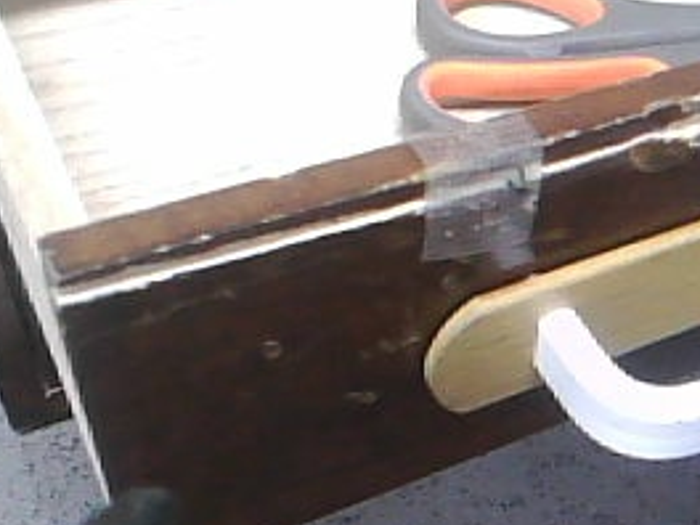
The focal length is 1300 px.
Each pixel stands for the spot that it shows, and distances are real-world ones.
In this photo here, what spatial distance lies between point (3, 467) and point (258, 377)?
21.0cm

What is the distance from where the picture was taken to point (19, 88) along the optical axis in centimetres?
23.7

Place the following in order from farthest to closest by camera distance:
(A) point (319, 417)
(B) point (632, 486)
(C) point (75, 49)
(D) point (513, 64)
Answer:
(B) point (632, 486)
(C) point (75, 49)
(D) point (513, 64)
(A) point (319, 417)

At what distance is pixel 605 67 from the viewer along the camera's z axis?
315 mm

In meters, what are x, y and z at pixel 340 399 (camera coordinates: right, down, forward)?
(-0.002, 0.023, 0.222)

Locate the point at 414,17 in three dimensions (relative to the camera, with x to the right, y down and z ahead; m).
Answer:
(0.017, -0.066, 0.351)

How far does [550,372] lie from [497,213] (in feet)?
0.113

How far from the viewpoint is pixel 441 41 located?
1.084 ft

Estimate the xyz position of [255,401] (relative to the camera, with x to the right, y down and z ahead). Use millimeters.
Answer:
(-15, 23, 215)

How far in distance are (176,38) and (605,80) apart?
11.1 centimetres

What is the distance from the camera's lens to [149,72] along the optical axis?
337mm

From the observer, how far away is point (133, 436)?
0.209 meters

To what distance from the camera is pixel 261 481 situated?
0.752ft

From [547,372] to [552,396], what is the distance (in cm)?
2.4

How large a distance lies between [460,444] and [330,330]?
0.049 m

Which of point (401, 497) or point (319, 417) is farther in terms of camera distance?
point (401, 497)

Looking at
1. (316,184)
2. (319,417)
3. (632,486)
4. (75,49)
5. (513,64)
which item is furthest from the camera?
(632,486)

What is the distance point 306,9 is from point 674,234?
0.158 m

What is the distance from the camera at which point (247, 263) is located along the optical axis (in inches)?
7.63

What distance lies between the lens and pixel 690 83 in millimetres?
215

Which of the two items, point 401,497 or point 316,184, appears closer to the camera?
point 316,184

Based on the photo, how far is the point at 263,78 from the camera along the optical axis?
33.4cm

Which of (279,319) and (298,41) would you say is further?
(298,41)
